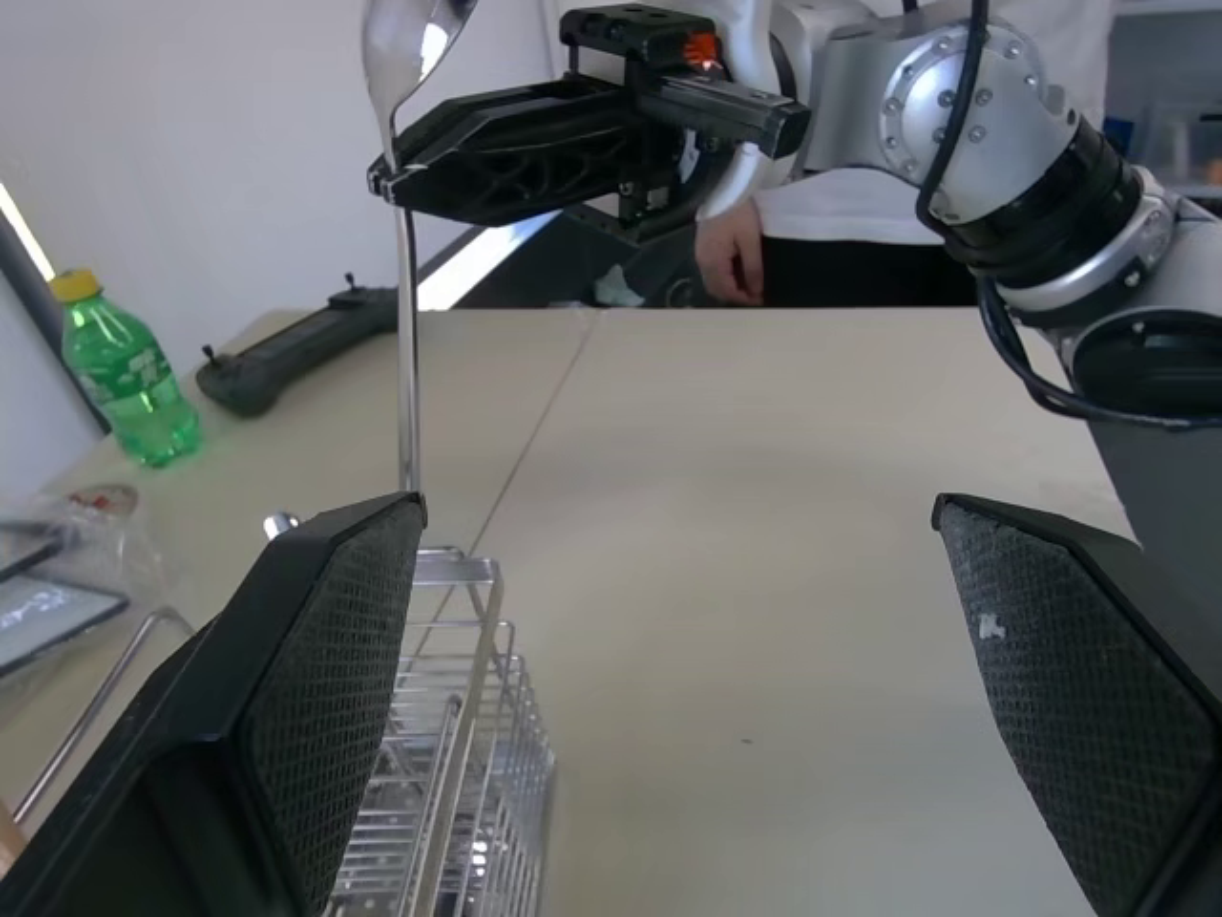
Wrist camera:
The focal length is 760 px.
what length is the green bottle
=> In real life, the green bottle is about 15.9 centimeters long.
To pick up the green bottle, how wide is it across?
=> For the green bottle, the width is 6.2 centimeters.
Is the green bottle nearer the camera than the black controller, or is it the reverse?
=> From the camera's viewpoint, the closer of the green bottle and the black controller is the green bottle.
